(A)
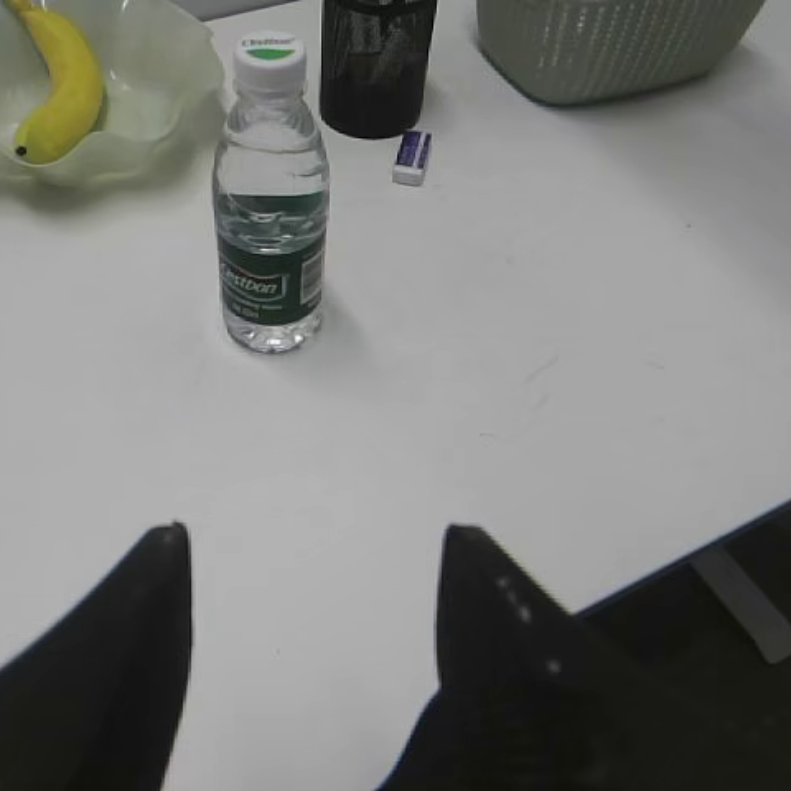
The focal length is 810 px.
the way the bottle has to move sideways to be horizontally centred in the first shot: right.
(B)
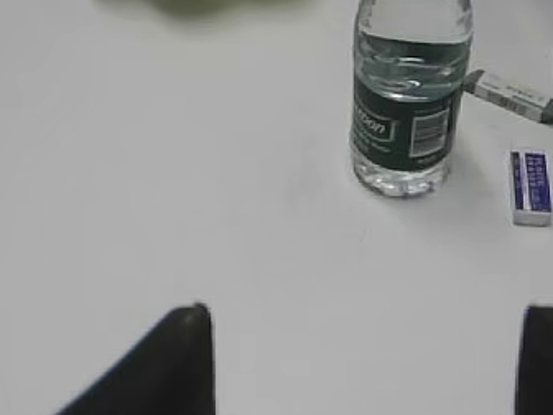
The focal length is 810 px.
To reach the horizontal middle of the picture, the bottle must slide left.
